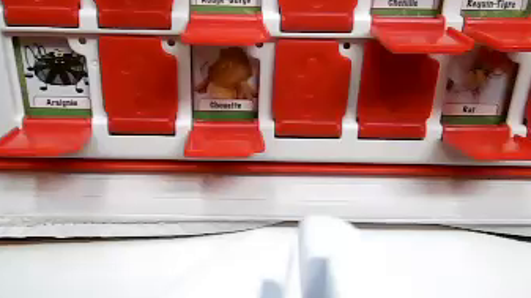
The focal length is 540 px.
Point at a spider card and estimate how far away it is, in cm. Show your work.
Position in the image: (51, 67)
Edges: (51, 38), (51, 115)
Size in the image = 115 − 38 = 77 px
Real size ≈ 2.9 cm
Depth = focal length × real size / size in the image = 540 × 2.9 / 77 = 20.3 cm
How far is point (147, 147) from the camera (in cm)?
21.3
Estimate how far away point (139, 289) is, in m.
0.220
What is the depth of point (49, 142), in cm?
20.3
